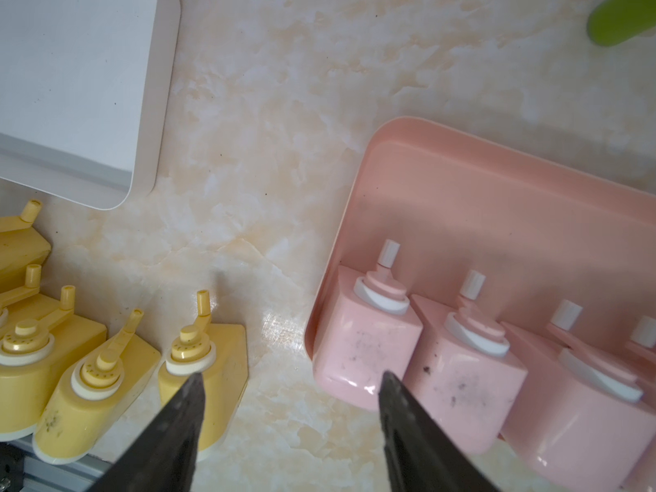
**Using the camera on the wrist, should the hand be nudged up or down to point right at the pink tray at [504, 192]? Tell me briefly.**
Up, toward the pink tray at [504, 192].

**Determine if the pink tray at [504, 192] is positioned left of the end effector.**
No

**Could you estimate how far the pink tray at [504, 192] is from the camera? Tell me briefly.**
Estimated at 21.6 cm.

